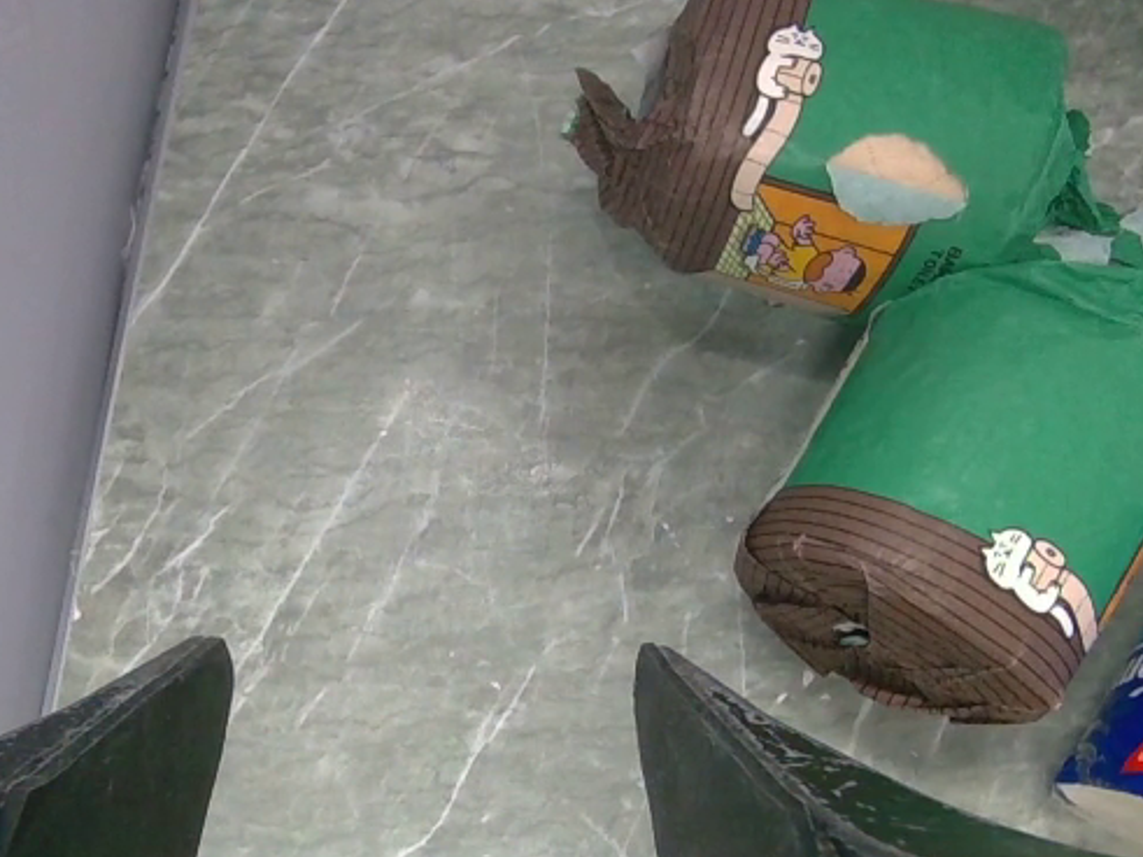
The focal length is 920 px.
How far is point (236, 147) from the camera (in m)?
0.418
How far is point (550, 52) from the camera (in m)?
0.417
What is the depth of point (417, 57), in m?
0.420
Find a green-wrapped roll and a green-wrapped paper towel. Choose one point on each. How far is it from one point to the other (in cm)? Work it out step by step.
Green-wrapped roll: pixel (836, 150), depth ≈ 29.7 cm
Green-wrapped paper towel: pixel (1013, 436), depth ≈ 27.4 cm
Gap in the image plane ≈ 10.7 cm
Depth gap = 29.7 − 27.4 = 2.3 cm
Straight-line distance = √(gap in the image plane² + depth gap²) = √(10.7² + 2.3²) = 10.9 cm
